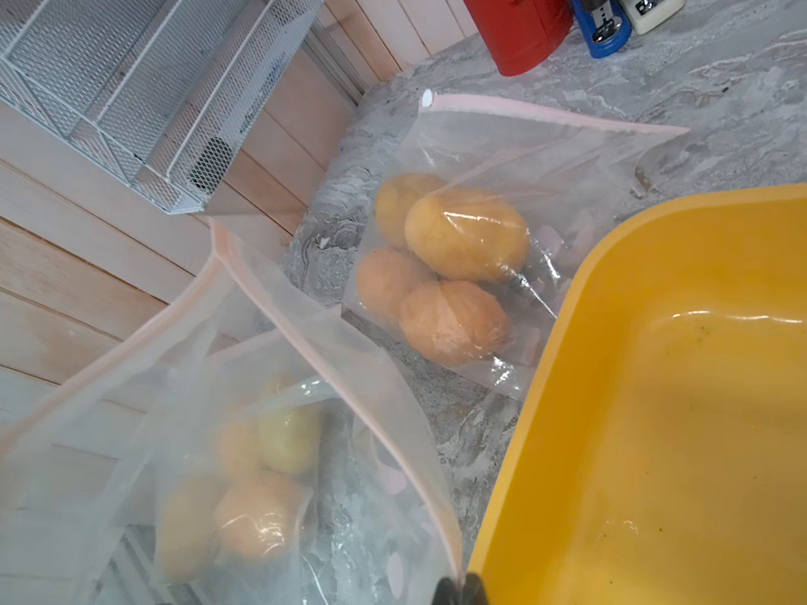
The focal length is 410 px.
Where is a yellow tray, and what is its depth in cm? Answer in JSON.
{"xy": [776, 548], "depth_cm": 18.4}
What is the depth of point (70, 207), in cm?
50.5
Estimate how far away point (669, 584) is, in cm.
20.1
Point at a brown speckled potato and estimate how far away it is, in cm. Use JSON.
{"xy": [451, 317], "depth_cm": 29.5}
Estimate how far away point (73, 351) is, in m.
0.53
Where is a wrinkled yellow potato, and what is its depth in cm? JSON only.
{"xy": [467, 234], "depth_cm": 29.4}
